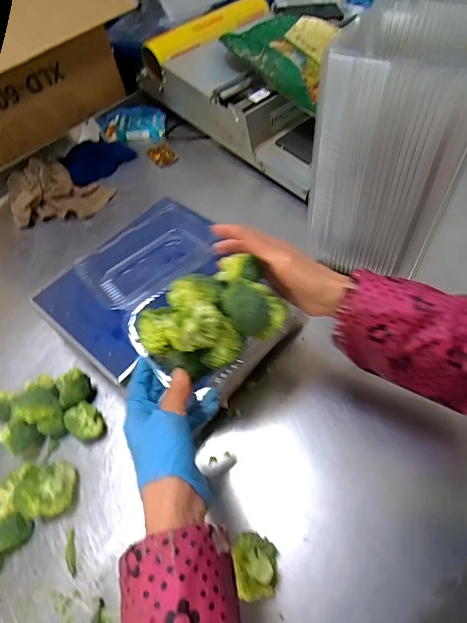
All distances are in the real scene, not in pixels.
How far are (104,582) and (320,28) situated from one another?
106.6 cm

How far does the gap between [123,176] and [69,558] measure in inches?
28.09

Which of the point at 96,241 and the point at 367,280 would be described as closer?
the point at 367,280

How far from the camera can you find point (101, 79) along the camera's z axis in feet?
3.05

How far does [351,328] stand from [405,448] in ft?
0.69

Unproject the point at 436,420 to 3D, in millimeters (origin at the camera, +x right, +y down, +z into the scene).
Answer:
(282, 151, 517)

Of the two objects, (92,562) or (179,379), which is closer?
(179,379)

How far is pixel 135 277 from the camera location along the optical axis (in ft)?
1.71

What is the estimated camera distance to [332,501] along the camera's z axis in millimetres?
464

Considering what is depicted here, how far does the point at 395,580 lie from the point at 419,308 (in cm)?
30.1

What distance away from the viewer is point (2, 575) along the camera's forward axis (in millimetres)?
451

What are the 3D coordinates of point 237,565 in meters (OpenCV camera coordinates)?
(0.004, 0.266, 0.398)

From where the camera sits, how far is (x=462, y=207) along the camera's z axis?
1309mm

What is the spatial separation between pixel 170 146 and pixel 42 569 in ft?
2.74

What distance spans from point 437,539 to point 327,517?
0.403ft

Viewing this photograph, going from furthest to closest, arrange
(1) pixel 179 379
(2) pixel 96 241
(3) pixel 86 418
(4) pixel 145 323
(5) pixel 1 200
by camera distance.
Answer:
1. (5) pixel 1 200
2. (2) pixel 96 241
3. (3) pixel 86 418
4. (4) pixel 145 323
5. (1) pixel 179 379

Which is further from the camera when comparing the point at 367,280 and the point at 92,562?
the point at 92,562

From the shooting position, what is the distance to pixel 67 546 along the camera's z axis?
457mm

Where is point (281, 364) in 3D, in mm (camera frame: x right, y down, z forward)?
(74, 80, 573)

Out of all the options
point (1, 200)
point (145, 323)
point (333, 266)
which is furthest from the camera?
point (1, 200)

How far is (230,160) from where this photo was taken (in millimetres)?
852

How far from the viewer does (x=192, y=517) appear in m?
0.29

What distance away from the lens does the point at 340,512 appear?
45.7cm
